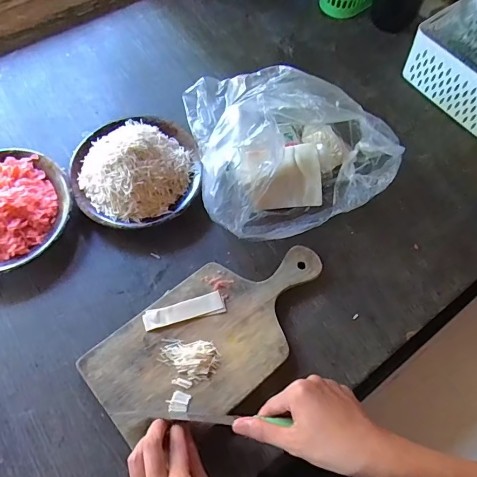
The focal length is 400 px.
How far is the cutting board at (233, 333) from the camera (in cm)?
49.4
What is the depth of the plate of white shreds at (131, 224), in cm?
56.0
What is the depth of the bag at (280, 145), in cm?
55.4
